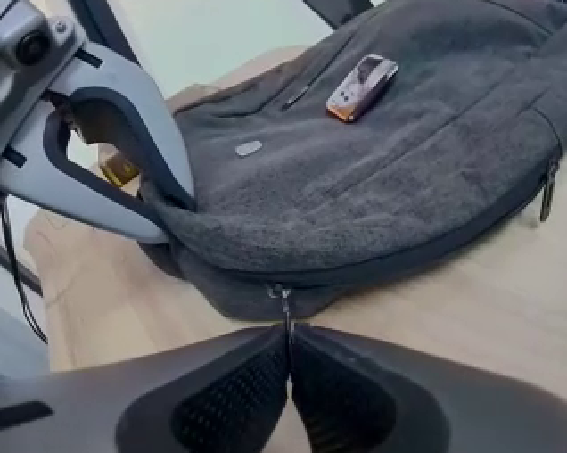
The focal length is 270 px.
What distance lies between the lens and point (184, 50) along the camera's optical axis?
3.395ft

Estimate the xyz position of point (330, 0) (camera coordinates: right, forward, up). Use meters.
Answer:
(0.237, 1.100, 1.161)

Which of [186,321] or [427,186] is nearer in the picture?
[427,186]

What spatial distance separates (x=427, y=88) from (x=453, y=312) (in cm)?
17.5

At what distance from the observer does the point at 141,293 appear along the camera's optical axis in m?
0.21

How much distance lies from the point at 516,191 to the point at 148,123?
0.714ft

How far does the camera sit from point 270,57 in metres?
0.61

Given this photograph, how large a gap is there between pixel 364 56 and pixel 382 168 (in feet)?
0.49

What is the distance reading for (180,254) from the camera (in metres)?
0.15

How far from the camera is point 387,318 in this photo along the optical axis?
142 mm

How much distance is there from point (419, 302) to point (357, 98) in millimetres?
171

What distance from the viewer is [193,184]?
0.15 meters

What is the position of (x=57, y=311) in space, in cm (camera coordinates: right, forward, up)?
(-23.2, 23.2, -9.3)

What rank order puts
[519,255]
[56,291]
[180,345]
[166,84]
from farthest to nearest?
[166,84]
[56,291]
[180,345]
[519,255]

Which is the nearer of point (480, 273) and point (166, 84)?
point (480, 273)

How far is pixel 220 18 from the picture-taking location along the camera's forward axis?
105.8 centimetres

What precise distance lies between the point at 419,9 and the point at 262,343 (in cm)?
32.2

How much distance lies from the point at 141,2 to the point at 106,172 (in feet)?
3.33

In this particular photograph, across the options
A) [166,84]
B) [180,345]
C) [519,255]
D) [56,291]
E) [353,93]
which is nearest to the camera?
[519,255]

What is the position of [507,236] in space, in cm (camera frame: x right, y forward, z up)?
(14.3, 14.3, -1.0)

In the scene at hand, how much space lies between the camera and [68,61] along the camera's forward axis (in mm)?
105

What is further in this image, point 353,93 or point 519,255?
point 353,93

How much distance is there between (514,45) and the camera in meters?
0.16
